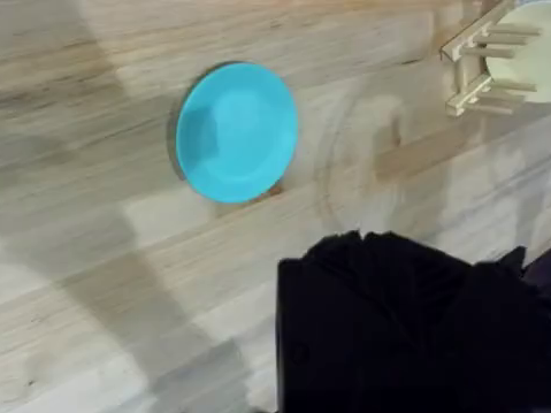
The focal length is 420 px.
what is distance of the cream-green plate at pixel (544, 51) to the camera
Roughly 45.6 centimeters from the viewpoint.
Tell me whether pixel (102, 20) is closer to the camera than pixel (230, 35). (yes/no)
Yes.
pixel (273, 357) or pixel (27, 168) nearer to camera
Pretty sure it's pixel (27, 168).
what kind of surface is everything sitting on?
a light wood-grain surface
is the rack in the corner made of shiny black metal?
no, the rack is a pale, wooden-looking one with pegs.
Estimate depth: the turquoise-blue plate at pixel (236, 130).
Roughly 34.6 centimeters from the viewpoint.
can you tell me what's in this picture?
a turquoise plate lies on a wooden surface, with a pale pegged rack holding a cream plate in the top right corner and a big dark shape at the bottom.
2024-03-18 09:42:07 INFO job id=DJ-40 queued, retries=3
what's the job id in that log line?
the job id is DJ-40.
